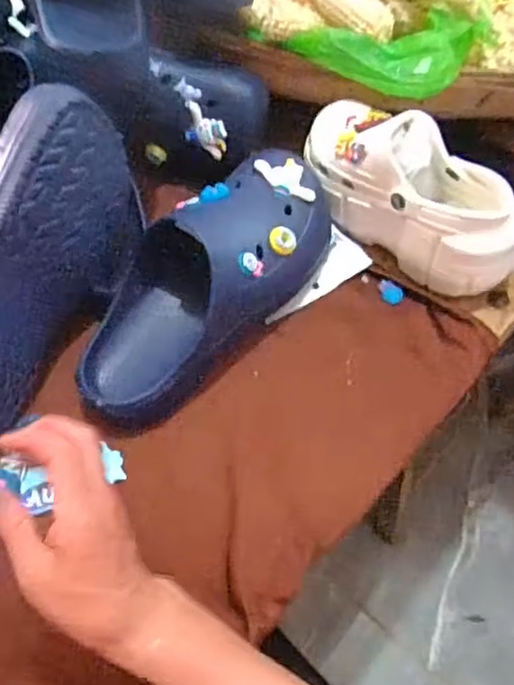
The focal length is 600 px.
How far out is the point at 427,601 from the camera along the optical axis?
1.000 metres

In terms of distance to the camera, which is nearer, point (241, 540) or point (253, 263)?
point (241, 540)

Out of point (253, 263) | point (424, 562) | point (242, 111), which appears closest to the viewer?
point (253, 263)

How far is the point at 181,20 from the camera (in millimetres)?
584

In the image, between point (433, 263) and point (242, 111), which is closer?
point (433, 263)

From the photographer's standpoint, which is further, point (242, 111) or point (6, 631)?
point (242, 111)

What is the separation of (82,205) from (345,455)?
29.8cm

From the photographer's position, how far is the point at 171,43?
1.955ft

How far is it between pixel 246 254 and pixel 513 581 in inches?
32.14

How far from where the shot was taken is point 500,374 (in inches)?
45.82

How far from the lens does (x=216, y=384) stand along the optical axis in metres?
0.523

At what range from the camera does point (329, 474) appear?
48.0 cm

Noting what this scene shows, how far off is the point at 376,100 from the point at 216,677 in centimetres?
53.4

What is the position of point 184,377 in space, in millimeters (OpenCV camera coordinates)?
(-59, 28, 488)

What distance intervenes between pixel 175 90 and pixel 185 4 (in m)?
0.078

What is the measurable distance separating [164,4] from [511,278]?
1.379 feet

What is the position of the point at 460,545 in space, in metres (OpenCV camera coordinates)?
(0.349, 0.347, 1.040)

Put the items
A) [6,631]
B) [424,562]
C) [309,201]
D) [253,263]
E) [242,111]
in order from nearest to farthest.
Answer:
[6,631], [253,263], [309,201], [242,111], [424,562]

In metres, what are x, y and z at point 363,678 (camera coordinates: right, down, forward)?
(0.165, 0.520, 0.943)

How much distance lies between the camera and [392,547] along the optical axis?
103.3 centimetres

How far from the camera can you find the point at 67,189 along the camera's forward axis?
48.6 centimetres

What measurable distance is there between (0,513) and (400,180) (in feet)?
1.308

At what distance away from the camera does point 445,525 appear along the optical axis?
1.036 m
